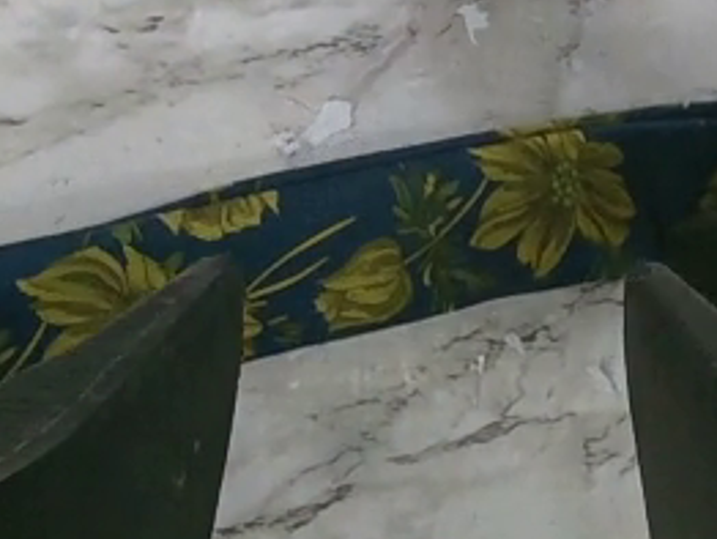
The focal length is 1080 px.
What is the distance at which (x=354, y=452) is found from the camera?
0.247 meters

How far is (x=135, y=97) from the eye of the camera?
0.221 meters

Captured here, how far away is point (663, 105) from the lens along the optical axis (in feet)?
0.835

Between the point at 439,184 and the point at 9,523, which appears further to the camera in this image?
the point at 439,184

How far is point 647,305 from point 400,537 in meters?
0.140

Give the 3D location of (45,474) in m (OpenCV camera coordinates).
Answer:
(-0.024, 0.016, 0.088)

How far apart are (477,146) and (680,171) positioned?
0.173ft

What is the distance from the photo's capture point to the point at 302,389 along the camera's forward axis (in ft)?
0.789

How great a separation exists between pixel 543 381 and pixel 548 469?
0.071ft

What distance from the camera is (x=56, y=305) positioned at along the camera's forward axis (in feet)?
0.678

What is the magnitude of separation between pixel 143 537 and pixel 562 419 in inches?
6.57

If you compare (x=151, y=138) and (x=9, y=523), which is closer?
(x=9, y=523)

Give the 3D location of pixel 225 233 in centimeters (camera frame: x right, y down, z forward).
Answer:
(-2.6, -0.7, 21.5)

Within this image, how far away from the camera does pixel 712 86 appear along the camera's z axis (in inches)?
10.38

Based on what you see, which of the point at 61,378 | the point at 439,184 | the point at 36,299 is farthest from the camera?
the point at 439,184

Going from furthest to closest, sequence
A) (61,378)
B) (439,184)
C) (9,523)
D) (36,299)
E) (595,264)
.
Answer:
(595,264)
(439,184)
(36,299)
(61,378)
(9,523)

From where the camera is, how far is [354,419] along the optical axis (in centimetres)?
24.5

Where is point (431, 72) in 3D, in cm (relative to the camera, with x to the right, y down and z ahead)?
(1.6, -4.5, 23.9)

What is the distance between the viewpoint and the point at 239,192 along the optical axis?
0.220m

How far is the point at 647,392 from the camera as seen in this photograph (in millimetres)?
127

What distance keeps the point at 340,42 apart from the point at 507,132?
0.139ft

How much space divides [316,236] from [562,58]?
7.7 centimetres
